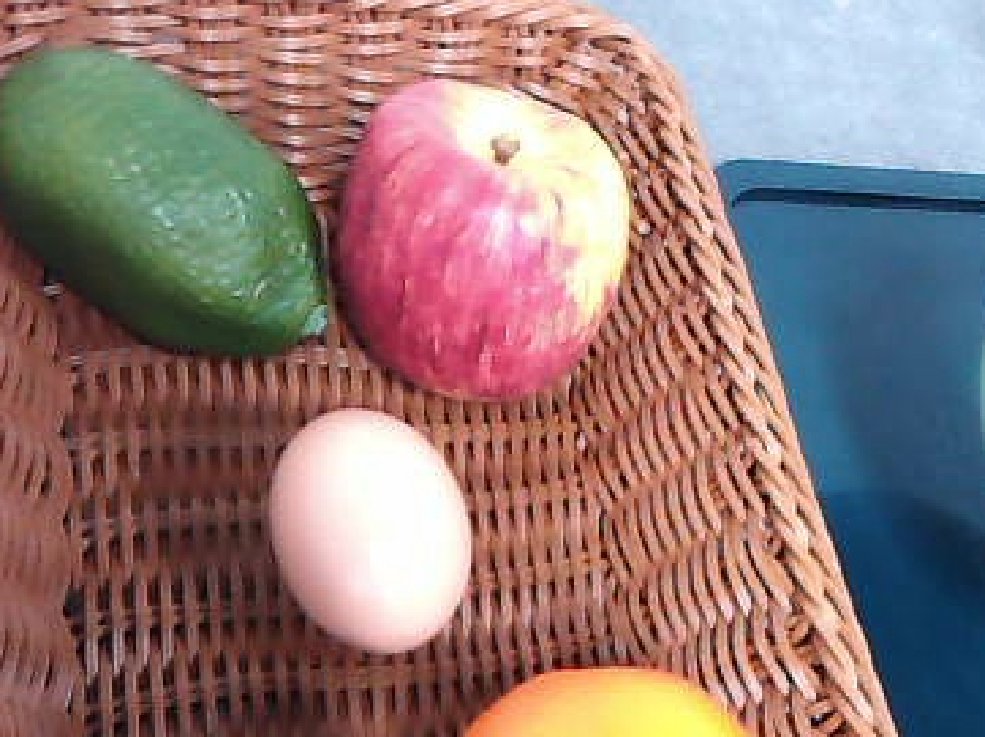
Query: Checking: how far is the basket at (72, 640) from the pale rounded egg at (368, 512), in millimetres? Number only.
Result: 71
Query: How wide must the gripper open to fit around the pale rounded egg, in millimetres? Number only.
Result: 43
